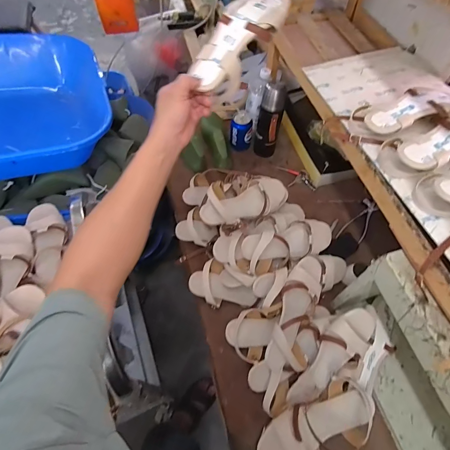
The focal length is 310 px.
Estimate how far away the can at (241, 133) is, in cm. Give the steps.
Endpoints: (241, 109), (241, 151)
True size ≈ 12.9 cm
Apparent size = 151 − 109 = 42 px
Distance = focal length × true size ÷ apparent size = 310 × 12.9 ÷ 42 = 95.2 cm
